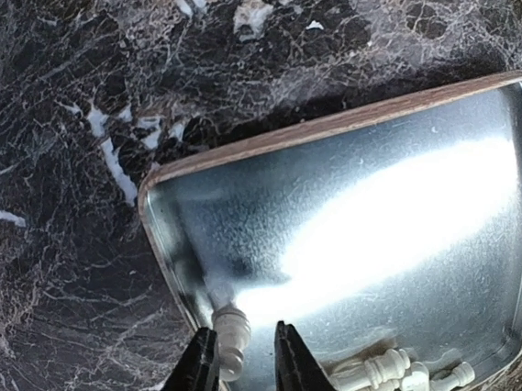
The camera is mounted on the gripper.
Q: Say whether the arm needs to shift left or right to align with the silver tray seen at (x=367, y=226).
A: right
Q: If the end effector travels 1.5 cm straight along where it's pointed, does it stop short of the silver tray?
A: yes
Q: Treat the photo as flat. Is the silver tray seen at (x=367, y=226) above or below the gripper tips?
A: above
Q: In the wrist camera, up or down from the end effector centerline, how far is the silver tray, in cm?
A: up by 2.4 cm
